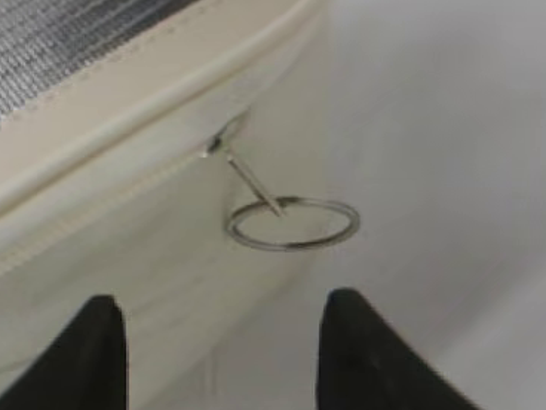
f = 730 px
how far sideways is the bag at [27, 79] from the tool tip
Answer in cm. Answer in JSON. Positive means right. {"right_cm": -3.3}
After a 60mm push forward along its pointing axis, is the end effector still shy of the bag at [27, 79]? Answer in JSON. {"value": false}
